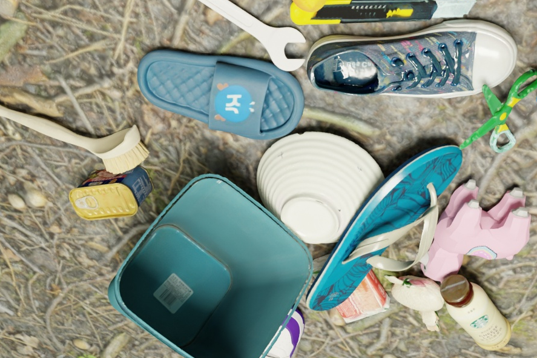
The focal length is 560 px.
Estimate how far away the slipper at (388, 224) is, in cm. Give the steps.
Opposite edges: (444, 145), (335, 307)
Physical size parallel to the image plane ~ 24.8 cm
Size in pixels = sqrt((444 - 335)**2 + (307 - 145)**2) = 195 px
Distance from the camera = focal length * physical size / size in pixels = 560 * 24.8 / 195 = 71.2 cm
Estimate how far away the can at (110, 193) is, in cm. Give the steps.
Opposite edges: (68, 198), (152, 189)
Physical size parallel to the image plane ~ 11.9 cm
Size in pixels = sqrt((152 - 68)**2 + (198 - 189)**2) = 84 px
Distance from the camera = focal length * physical size / size in pixels = 560 * 11.9 / 84 = 79.3 cm
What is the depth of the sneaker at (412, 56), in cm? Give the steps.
Opposite edges: (306, 73), (517, 52)
Physical size parallel to the image plane ~ 23.4 cm
Size in pixels = sqrt((517 - 306)**2 + (73 - 52)**2) = 212 px
Distance from the camera = focal length * physical size / size in pixels = 560 * 23.4 / 212 = 61.8 cm
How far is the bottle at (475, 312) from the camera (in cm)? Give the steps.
Opposite edges: (444, 278), (507, 344)
Physical size parallel to the image plane ~ 12.5 cm
Size in pixels = sqrt((507 - 444)**2 + (344 - 278)**2) = 91 px
Distance from the camera = focal length * physical size / size in pixels = 560 * 12.5 / 91 = 76.9 cm
